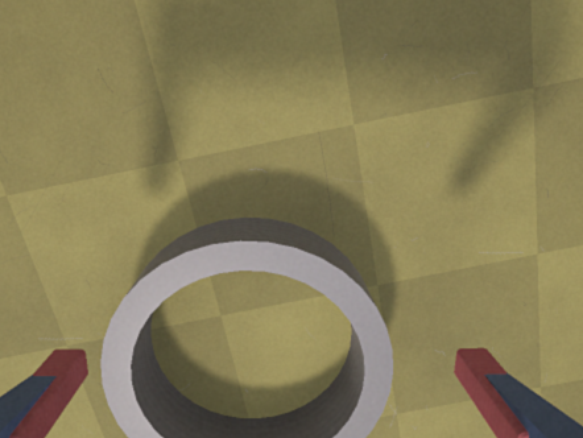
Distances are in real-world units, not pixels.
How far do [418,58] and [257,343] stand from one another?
4.54 inches

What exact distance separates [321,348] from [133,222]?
3.32 inches

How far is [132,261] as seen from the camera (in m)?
0.151

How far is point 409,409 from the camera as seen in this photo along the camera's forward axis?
0.575 ft

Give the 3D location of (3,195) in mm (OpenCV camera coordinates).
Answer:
(-97, -8, 141)

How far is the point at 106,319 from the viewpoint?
6.17 inches

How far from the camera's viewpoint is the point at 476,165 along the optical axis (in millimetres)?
146

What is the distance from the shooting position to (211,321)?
6.26 inches

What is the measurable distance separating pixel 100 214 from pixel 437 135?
0.117m

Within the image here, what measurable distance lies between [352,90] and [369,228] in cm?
4.8

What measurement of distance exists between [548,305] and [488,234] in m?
0.040

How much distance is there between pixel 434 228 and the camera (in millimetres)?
152

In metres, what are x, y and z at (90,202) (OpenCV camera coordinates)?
(-0.068, -0.006, 0.144)

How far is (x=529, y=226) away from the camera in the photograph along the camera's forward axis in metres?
0.154

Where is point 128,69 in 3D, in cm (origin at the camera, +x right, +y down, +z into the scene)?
(-5.1, -4.7, 13.2)

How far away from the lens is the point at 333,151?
5.60 inches

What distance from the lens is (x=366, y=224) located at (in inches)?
5.93
